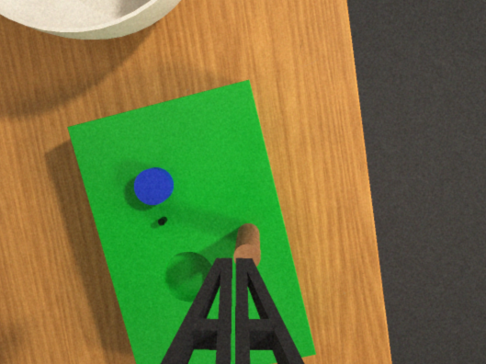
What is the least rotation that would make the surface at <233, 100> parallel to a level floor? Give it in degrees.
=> about 0°
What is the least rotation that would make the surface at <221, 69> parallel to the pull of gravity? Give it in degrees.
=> about 90°
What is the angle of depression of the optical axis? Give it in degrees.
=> about 83°
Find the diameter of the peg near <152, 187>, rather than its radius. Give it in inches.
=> about 1 inch
